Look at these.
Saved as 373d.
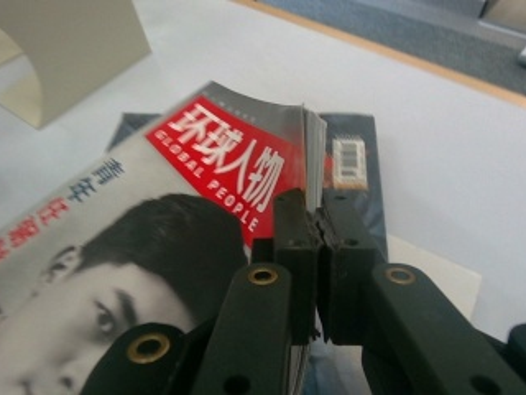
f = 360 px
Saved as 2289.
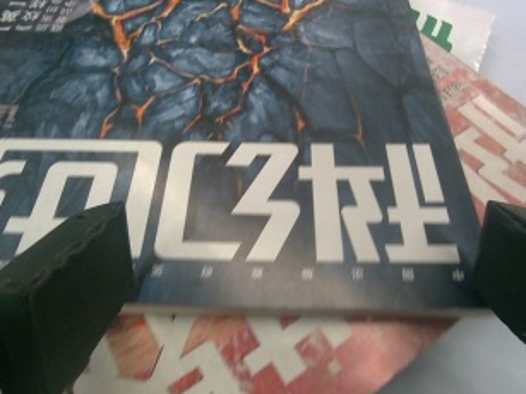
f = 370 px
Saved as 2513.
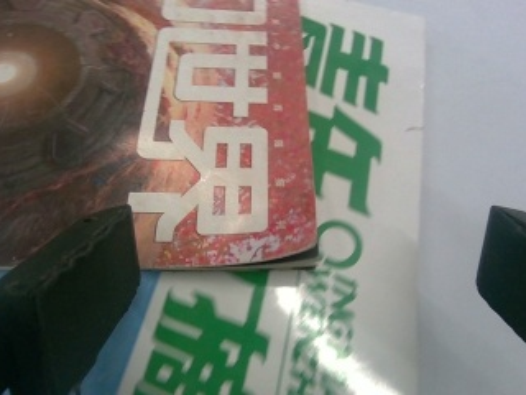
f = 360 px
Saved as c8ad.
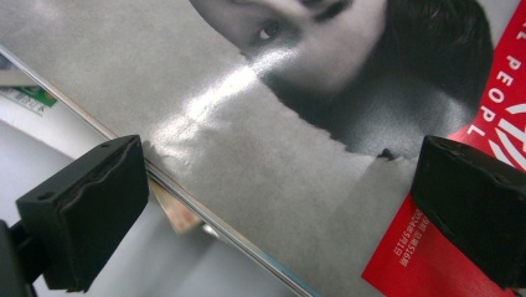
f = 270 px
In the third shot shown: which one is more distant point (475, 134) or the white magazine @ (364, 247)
Point (475, 134).
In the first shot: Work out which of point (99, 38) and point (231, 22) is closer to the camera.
Point (99, 38).
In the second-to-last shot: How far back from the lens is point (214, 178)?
11.0 centimetres.
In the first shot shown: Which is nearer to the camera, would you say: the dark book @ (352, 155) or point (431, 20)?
The dark book @ (352, 155).
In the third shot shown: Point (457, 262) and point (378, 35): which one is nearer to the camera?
Point (457, 262).
